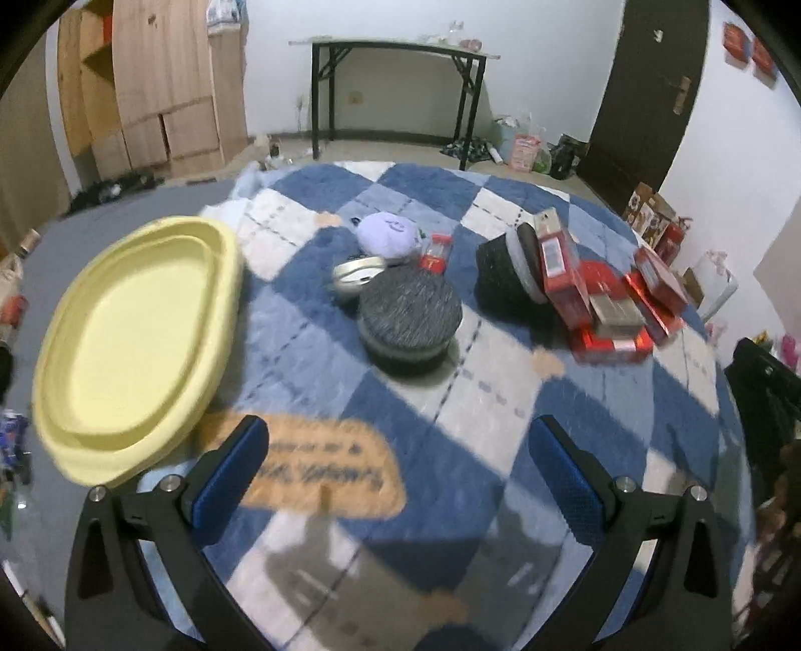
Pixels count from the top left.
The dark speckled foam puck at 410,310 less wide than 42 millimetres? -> No.
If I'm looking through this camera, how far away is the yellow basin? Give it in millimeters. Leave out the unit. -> 219
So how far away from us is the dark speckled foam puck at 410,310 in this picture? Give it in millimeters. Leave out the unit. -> 201
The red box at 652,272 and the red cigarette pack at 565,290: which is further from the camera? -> red box
